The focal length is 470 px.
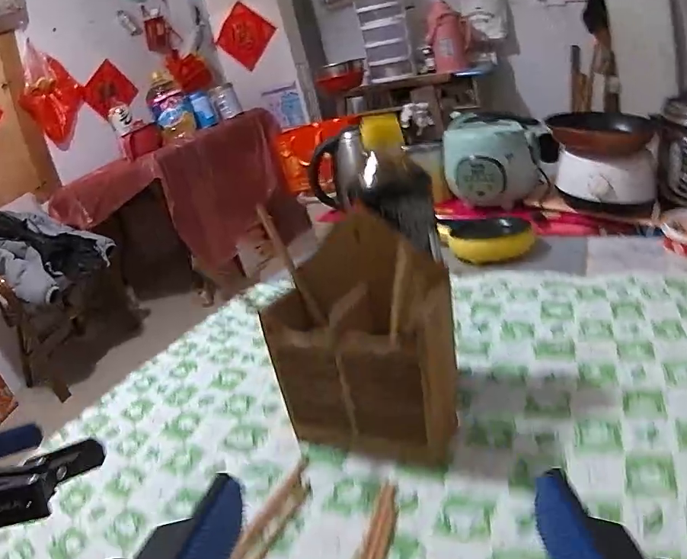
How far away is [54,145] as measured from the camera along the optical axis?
7.216ft

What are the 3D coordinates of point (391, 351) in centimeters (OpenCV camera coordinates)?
(3.5, 5.2, 33.2)

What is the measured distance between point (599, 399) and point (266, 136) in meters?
2.190

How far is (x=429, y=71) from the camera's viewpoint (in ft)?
7.135

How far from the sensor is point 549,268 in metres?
0.689

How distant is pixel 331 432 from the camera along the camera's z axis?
397 mm

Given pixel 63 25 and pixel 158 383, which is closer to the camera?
pixel 158 383

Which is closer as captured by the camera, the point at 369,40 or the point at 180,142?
the point at 180,142

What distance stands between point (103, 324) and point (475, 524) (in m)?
2.494

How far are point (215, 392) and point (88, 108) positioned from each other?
2.576m

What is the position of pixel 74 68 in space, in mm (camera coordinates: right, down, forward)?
(-1588, -1297, 2234)

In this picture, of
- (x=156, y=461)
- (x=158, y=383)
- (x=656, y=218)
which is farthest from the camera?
(x=656, y=218)

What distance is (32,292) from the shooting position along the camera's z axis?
1564mm

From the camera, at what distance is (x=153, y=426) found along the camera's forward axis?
1.624 feet

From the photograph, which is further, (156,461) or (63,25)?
(63,25)

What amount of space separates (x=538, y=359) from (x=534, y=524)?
0.218 metres

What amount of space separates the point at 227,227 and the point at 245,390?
165.5 centimetres

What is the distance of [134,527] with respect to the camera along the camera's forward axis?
1.136 feet

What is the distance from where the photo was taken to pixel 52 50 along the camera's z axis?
208.8cm

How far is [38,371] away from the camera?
200.7cm

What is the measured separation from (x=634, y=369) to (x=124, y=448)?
0.558 m

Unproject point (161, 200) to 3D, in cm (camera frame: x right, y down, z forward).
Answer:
(-84.9, -38.5, 205.9)

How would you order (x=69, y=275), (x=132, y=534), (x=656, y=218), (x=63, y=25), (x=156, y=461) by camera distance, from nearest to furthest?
(x=132, y=534) → (x=156, y=461) → (x=656, y=218) → (x=69, y=275) → (x=63, y=25)
